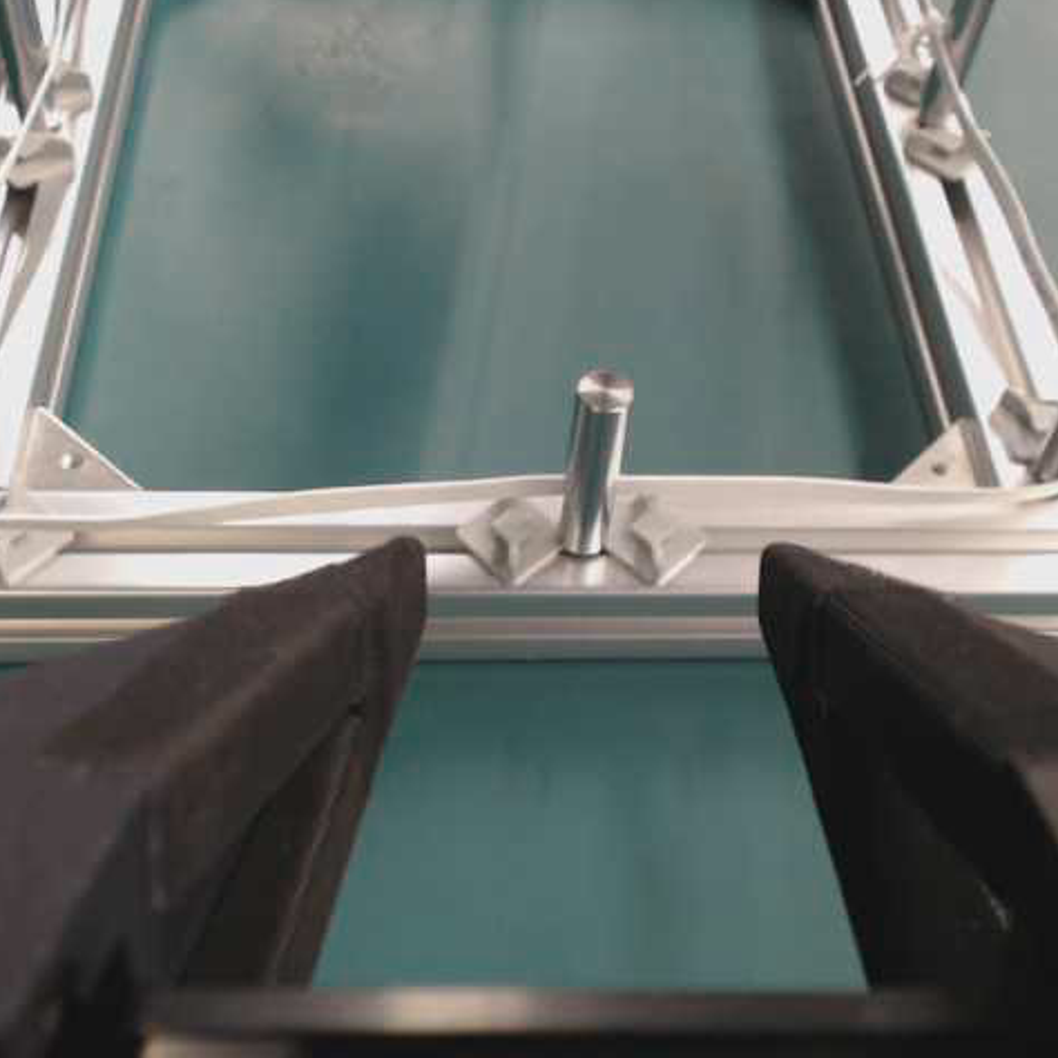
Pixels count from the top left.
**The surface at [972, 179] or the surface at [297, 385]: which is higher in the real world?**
the surface at [972, 179]

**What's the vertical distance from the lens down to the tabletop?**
roughly 0.300 meters

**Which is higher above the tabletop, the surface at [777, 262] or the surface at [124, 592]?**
the surface at [124, 592]

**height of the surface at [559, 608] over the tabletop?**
roughly 0.023 meters

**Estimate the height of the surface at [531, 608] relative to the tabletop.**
roughly 0.022 meters

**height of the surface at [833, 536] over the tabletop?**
roughly 0.029 meters

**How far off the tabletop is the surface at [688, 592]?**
roughly 0.031 meters

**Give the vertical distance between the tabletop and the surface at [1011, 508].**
roughly 0.030 meters

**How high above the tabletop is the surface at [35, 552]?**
roughly 0.033 meters

